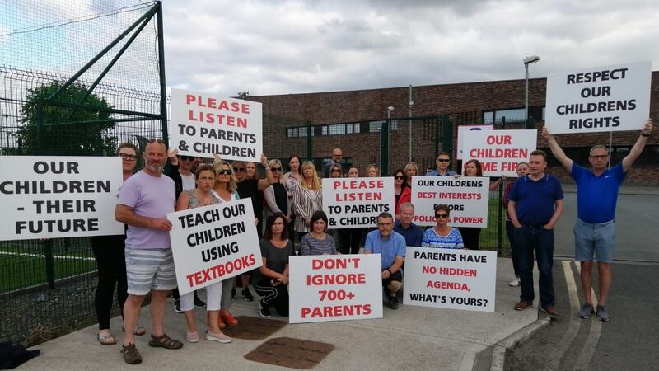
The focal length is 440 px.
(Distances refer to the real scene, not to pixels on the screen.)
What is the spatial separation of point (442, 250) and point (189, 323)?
10.4 feet

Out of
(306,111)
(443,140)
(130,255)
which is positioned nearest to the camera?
(130,255)

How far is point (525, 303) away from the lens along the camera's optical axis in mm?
5566

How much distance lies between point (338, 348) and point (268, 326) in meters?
0.98

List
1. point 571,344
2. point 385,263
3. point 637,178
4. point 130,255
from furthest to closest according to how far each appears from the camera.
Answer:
point 637,178, point 385,263, point 571,344, point 130,255

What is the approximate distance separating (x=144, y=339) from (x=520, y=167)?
5541 mm

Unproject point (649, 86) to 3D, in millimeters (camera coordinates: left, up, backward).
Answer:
(-3766, 1159, -5160)

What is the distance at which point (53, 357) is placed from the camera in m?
4.07

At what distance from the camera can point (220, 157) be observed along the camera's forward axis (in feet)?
17.4

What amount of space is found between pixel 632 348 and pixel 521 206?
187cm

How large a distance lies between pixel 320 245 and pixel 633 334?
12.1ft

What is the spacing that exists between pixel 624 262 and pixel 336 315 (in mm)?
6446

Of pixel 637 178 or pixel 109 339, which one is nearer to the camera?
pixel 109 339

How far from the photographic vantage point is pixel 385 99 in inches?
1417

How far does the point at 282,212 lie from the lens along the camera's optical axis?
21.0 ft

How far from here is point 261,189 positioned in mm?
6148

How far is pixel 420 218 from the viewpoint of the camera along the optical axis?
22.9 feet

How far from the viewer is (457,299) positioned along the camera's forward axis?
554 cm

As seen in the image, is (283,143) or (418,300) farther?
(283,143)

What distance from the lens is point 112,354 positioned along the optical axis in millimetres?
4113

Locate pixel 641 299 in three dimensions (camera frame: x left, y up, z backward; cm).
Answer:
(-437, -160, -614)

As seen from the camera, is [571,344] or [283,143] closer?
[571,344]

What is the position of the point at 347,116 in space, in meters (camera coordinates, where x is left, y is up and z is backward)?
(-1.51, 5.86, -37.34)
